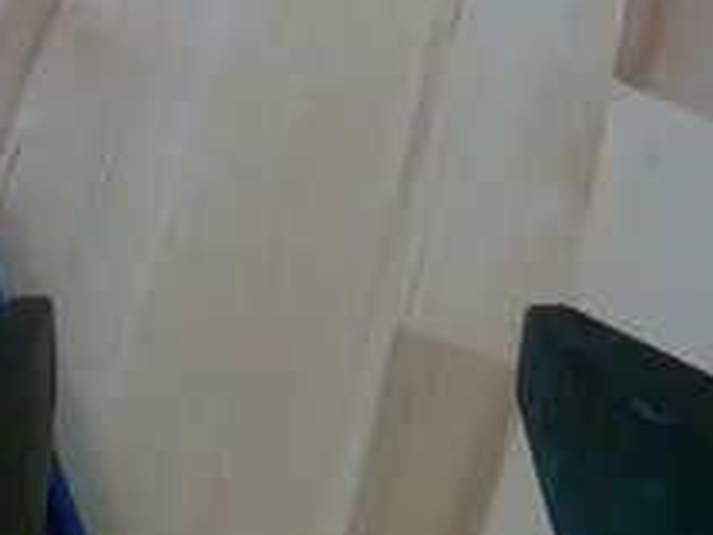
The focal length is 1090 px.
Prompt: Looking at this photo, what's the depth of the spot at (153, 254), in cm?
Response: Maybe 20.5 cm.

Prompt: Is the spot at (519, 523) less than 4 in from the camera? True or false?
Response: false

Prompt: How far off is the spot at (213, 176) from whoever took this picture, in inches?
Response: Approximately 8.4 in.

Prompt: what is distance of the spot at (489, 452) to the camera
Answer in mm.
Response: It's about 230 mm away.

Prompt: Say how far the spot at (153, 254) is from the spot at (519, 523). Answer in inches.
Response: Roughly 3.6 in in a straight line.

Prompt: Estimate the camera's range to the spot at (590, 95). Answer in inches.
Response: Somewhere near 9.9 in.

